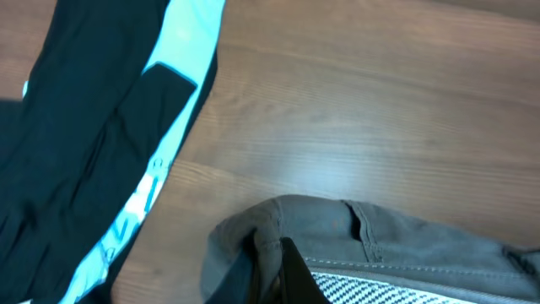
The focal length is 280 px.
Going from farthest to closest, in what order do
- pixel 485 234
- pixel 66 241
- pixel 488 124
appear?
1. pixel 488 124
2. pixel 485 234
3. pixel 66 241

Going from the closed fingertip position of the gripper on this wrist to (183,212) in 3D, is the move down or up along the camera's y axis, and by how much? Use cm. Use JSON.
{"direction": "down", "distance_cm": 5.6}

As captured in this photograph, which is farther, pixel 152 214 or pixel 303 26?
pixel 303 26

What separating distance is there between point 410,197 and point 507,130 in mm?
204

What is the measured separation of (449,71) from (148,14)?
1.675 ft

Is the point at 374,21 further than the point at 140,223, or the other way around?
the point at 374,21

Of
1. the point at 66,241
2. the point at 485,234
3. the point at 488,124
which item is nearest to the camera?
the point at 66,241

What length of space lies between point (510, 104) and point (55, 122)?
71.8cm

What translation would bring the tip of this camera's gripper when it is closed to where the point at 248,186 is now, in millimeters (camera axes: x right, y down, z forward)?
(-34, 17, 328)

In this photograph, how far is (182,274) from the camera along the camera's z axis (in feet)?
1.307

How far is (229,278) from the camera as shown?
0.064 metres

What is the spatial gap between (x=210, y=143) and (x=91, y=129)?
16.8 centimetres

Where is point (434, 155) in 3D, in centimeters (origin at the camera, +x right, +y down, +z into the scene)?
(26.1, 0.4, 43.7)

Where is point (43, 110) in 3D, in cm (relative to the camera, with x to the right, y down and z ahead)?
(-33.9, -6.4, 40.3)

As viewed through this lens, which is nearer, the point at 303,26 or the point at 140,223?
the point at 140,223

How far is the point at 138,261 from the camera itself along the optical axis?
400 millimetres

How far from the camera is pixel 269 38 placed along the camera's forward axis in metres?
0.469

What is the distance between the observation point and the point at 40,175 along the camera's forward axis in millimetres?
376

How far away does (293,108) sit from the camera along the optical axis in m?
0.447

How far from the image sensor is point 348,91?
1.488 feet

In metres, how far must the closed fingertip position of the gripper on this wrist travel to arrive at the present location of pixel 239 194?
0.330

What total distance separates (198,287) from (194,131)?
0.766ft

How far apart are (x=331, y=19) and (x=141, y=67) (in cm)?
32.7

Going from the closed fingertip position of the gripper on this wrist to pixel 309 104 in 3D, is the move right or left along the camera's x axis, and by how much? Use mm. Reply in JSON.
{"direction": "right", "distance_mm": 63}

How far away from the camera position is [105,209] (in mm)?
384

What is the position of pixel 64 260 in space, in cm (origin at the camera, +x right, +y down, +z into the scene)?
(-28.2, 14.7, 37.0)

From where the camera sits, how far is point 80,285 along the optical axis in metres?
0.370
